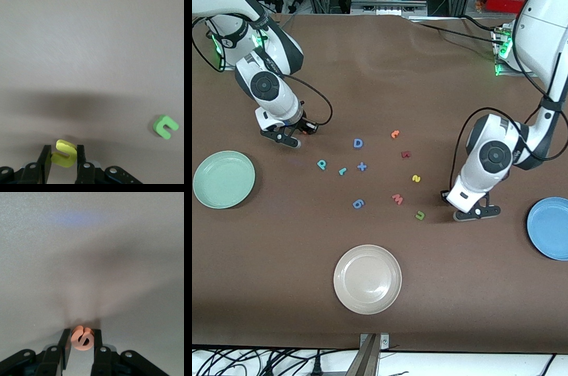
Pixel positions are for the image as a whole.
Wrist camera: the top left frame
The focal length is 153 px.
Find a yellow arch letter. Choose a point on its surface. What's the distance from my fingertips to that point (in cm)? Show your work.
Where the fingertips would meet: pixel (63, 154), depth ≈ 16.4 cm
Yellow arch letter: pixel (64, 156), depth ≈ 15.4 cm
Forward = object depth - fingertip depth = 15.4 - 16.4 = -1.0 cm
Right of the fingertips ≈ 0.1 cm
Down from the fingertips ≈ -0.1 cm
Distance = sqrt(forward^2 + right^2 + down^2) = sqrt((-1.0)^2 + 0.1^2 + (-0.1)^2) = 1.0 cm
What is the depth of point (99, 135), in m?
0.190
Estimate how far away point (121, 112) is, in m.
0.186
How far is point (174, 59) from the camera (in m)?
0.179
